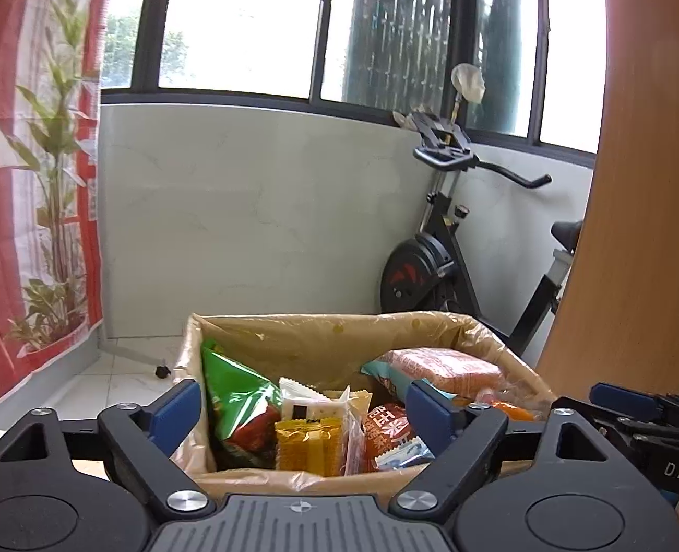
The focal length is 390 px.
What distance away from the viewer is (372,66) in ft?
5.295

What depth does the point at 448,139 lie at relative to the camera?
1363 mm

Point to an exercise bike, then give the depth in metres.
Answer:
(445, 259), 1.402 metres

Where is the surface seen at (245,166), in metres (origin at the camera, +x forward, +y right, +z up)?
(1.418, -0.353, 0.423)

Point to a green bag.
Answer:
[236,390]

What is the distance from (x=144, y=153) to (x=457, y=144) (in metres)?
1.147

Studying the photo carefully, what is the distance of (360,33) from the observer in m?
1.546

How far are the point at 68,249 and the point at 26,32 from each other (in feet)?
2.175

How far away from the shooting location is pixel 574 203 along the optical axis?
3.700 feet

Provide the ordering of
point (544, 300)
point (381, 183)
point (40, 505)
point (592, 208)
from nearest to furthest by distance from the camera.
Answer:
1. point (40, 505)
2. point (592, 208)
3. point (544, 300)
4. point (381, 183)

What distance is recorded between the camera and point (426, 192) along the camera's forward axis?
176.6 centimetres

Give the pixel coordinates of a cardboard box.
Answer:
[288,338]

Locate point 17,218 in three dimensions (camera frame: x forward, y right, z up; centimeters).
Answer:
(72.9, -81.1, 16.1)

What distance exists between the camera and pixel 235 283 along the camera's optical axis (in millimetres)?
1546

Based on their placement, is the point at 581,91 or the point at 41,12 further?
the point at 581,91

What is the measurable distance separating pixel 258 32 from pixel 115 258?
1.108 m

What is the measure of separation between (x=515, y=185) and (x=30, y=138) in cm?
162.2

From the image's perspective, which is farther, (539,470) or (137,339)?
(137,339)

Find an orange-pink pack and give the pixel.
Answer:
(445, 369)

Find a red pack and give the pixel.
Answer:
(388, 426)

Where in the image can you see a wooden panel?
(648, 202)

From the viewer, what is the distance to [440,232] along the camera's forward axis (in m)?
1.443

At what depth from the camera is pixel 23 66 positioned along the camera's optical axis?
591 millimetres
